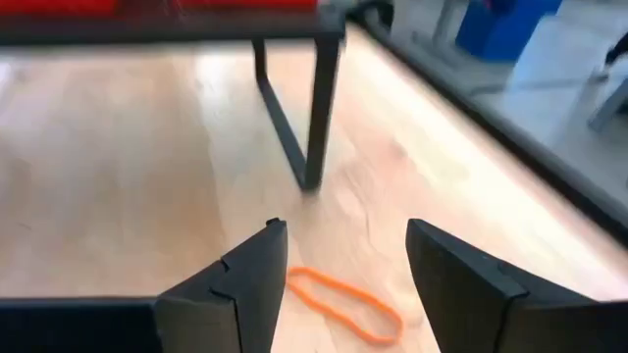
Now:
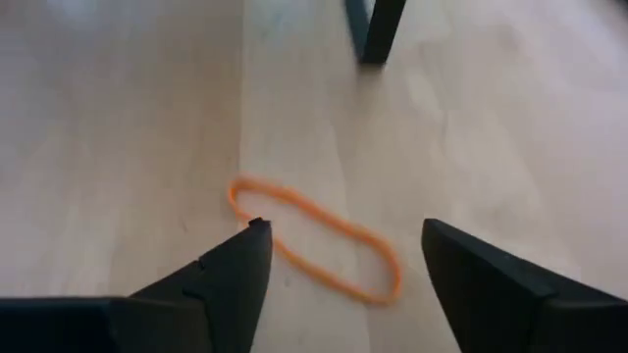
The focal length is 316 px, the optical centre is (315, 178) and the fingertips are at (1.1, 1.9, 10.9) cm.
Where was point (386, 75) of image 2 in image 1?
[322, 195]
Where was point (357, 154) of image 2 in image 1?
[315, 258]
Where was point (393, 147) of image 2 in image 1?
[338, 248]
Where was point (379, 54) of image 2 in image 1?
[314, 180]
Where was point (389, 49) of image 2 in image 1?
[321, 176]
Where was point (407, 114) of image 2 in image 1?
[342, 221]
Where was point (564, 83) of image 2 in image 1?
[439, 178]
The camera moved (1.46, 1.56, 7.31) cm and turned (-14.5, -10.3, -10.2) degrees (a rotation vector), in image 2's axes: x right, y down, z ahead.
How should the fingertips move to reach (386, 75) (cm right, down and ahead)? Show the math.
In image 1: (322, 195)
Lens distortion: small
Without the rotation = (322, 195) rotated by (14.5, 10.3, 10.2) degrees = (384, 120)
Parallax in y = 120 - 75 = 45 px
Pixels from centre = 120 - 178 = -58 px
Depth = (focal length × move down - pixels from centre × move ahead) / parallax = (316 × 1.56 - (-58) × 7.31) / 45 = (492.96 - (-423.98)) / 45 = 916.94 / 45 = 20.4 cm
Right of the camera = (x - centre x) × depth / focal length = (386 - 315) × 20.4 / 316 = 4.6 cm
Down from the camera = (y - centre y) × depth / focal length = (75 - 178) × 20.4 / 316 = -6.6 cm
From the fingertips = (right, down, depth) - fingertips = (4.6, -6.6, 20.4) - (1.1, 1.9, 10.9) = (3.5, -8.5, 9.5) cm
Would closing now pinch that exact spot? no
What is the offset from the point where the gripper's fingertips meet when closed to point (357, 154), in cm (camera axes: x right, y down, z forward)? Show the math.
In image 1: (315, 258)
Lens distortion: small
Without the rotation = (315, 258) rotated by (14.5, 10.3, 10.2) degrees = (365, 181)
Parallax in y = 181 - 154 = 27 px
Pixels from centre = 181 - 178 = 3 px
Depth = (focal length × move down - pixels from centre × move ahead) / parallax = (316 × 1.56 - 3 × 7.31) / 27 = (492.96 - 21.93) / 27 = 471.03 / 27 = 17.4 cm
Right of the camera = (x - centre x) × depth / focal length = (357 - 315) × 17.4 / 316 = 2.3 cm
Down from the camera = (y - centre y) × depth / focal length = (154 - 178) × 17.4 / 316 = -1.3 cm
From the fingertips = (right, down, depth) - fingertips = (2.3, -1.3, 17.4) - (1.1, 1.9, 10.9) = (1.2, -3.2, 6.5) cm
Would closing now pinch that exact spot? no
